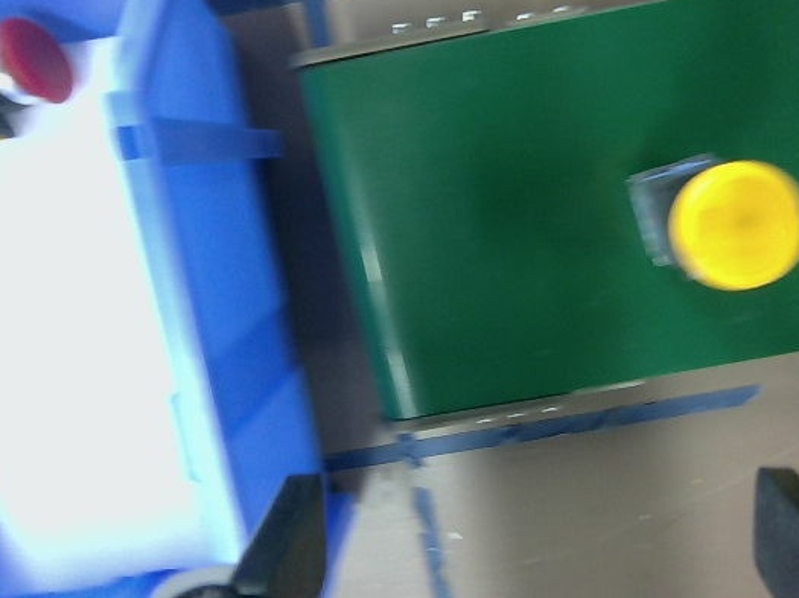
* **fingertip centering move for the red-capped button at column 29, row 54:** Left: 20 centimetres, up: 12 centimetres.
* **wrist-cam TCP alignment to the yellow button at column 740, row 225:** Right: 8 centimetres, up: 5 centimetres.
* **gripper advance to level with the red-capped button at column 29, row 54:** 14 centimetres.
